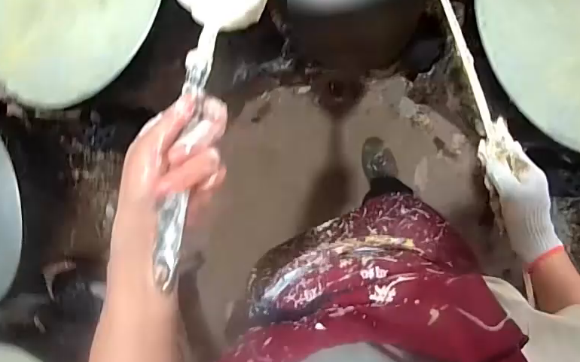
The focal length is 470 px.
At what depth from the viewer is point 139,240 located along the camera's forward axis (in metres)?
0.340

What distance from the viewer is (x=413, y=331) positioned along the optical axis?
289mm

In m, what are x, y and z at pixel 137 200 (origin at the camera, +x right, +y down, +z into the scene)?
(-0.114, 0.015, 0.334)

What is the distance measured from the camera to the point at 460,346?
0.260 m

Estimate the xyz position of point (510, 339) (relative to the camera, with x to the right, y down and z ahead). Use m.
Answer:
(0.137, 0.097, 0.251)

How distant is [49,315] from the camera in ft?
2.699

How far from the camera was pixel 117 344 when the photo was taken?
1.180 feet

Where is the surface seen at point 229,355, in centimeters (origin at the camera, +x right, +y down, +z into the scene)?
(-4.4, 13.0, 32.5)

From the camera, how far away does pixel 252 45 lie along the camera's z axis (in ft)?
4.096

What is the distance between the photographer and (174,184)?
1.070 feet

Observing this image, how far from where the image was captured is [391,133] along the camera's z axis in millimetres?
1355

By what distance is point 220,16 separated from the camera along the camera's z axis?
1.316 ft
